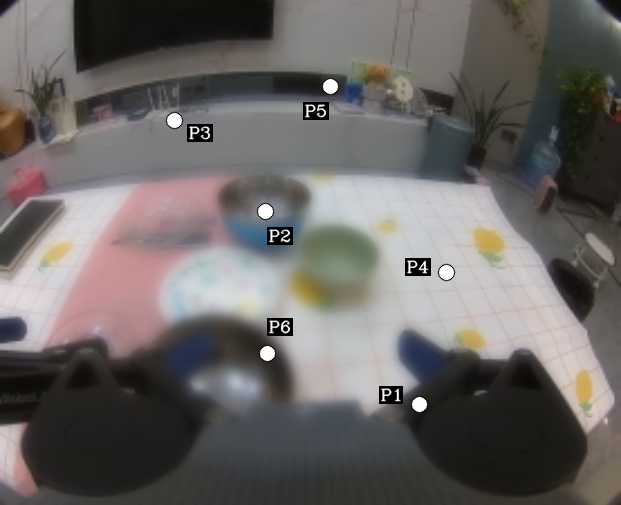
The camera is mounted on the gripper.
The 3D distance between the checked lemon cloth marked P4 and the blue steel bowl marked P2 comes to 286 millimetres.
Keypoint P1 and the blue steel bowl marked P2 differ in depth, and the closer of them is keypoint P1.
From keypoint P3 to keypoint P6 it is 1492 millimetres.
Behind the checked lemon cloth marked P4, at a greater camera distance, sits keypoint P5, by 1130 millimetres.
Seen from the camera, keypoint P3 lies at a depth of 1287 millimetres.
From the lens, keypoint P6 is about 227 millimetres away.
